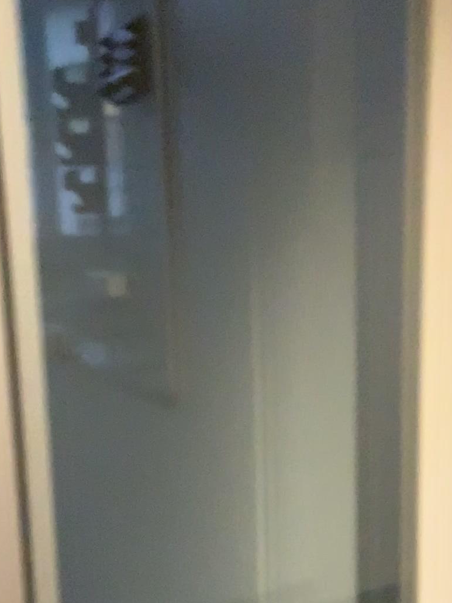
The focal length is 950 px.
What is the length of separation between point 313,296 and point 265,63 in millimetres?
342

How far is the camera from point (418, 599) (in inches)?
44.2

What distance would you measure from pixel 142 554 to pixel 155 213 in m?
0.73

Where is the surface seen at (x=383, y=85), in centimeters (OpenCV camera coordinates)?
(17, -24, 106)

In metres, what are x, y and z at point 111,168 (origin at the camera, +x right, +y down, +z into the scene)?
(-0.22, -0.25, 1.84)

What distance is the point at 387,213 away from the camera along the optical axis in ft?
3.50

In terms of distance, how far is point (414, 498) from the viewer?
1.10 m

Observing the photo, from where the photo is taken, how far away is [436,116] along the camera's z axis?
1.06m

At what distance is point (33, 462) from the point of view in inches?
33.7

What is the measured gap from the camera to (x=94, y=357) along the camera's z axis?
2.04 meters

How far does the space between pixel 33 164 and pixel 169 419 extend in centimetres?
75

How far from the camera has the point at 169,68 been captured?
5.39 feet

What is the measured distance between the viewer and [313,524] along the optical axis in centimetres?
137

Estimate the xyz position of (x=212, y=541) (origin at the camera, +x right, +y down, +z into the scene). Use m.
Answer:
(-0.02, 0.43, 1.66)

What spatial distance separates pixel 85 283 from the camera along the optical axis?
2.03 meters

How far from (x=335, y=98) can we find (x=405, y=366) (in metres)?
0.38
